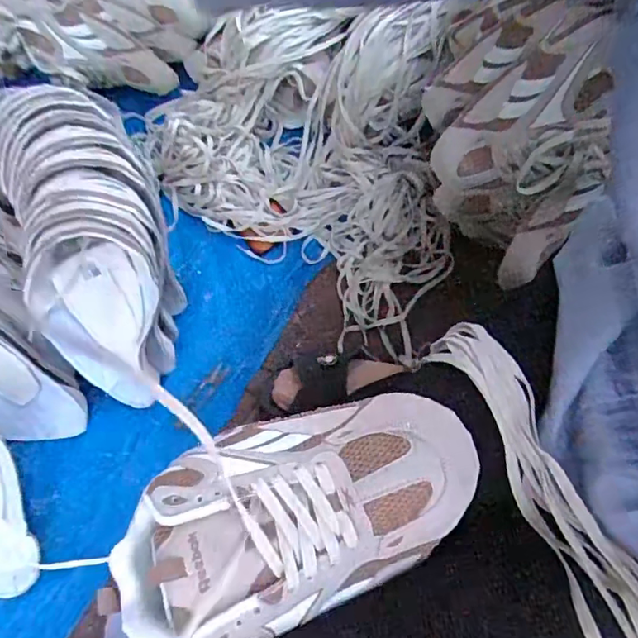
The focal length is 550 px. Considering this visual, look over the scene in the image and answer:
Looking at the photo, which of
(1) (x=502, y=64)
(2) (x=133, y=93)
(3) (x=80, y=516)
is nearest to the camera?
(1) (x=502, y=64)

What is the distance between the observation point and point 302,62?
2.541ft

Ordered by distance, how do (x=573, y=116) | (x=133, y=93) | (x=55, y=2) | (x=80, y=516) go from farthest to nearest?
(x=133, y=93) > (x=55, y=2) > (x=80, y=516) > (x=573, y=116)

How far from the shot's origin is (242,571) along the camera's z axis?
32.7cm

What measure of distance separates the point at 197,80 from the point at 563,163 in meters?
0.576

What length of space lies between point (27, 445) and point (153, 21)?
0.634 m

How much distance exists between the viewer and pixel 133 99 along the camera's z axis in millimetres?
868

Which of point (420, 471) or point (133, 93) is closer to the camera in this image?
point (420, 471)

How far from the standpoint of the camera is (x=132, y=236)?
2.047ft

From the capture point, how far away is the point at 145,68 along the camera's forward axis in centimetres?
83.2

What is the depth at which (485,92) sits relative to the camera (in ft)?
1.843

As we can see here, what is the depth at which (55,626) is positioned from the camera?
0.622m

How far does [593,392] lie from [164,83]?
77.4 centimetres

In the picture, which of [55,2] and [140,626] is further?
[55,2]

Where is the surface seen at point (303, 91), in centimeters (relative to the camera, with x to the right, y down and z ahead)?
(-2.3, -34.3, 82.3)

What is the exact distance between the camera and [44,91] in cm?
72.3

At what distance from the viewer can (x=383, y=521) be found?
0.340 metres

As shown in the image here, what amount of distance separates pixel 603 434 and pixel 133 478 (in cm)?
55.8

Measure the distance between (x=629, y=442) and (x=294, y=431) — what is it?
0.215 meters

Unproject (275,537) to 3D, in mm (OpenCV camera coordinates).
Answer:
(-27, 134, 333)

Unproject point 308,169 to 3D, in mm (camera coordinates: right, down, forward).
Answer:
(-16, -233, 849)

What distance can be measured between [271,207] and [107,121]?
0.823 ft
